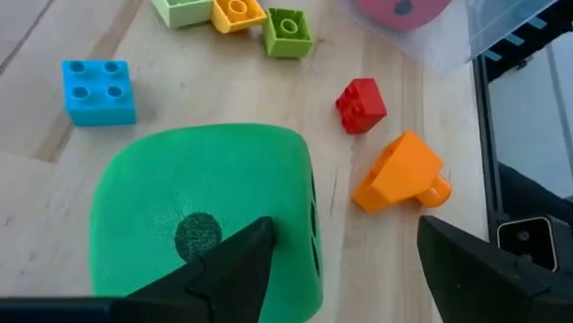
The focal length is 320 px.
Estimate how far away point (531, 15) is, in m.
0.253
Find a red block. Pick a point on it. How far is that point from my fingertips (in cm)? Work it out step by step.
Where the fingertips would meet: at (347, 228), depth ≈ 11.0 cm
Red block: at (360, 103), depth ≈ 23.7 cm
Ahead = object depth - fingertip depth = 23.7 - 11.0 = 12.7 cm
Right of the fingertips ≈ 2.1 cm
Down from the fingertips ≈ -7.1 cm
Straight-line distance = √(ahead² + right² + down²) = √(12.7² + 2.1² + (-7.1)²) = 14.7 cm
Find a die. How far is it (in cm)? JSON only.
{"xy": [202, 240], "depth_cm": 11.0}
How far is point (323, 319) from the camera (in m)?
0.202
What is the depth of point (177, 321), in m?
0.047
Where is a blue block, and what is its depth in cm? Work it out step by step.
Position in the image: (100, 90)
Edge pixels: (99, 60), (99, 125)
Span in pixels = 125 - 60 = 65 px
True span ≈ 3.7 cm
Distance from the camera = focal length × true span / span in pixels = 320 × 3.7 / 65 = 18.2 cm
